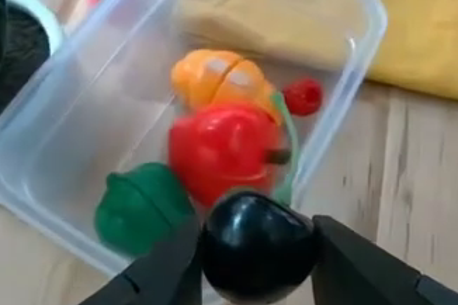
Prompt: If this photo were converted to a disparity image with closer points shown lighter, which would be darker, the dark cherry at x=257, y=241 or the red pepper at x=226, y=138?
Response: The red pepper.

Prompt: If the camera focused exactly on the dark cherry at x=257, y=241, would the red pepper at x=226, y=138 be blurred because it lies behind the focus or in front of the focus?
Response: Behind the focus.

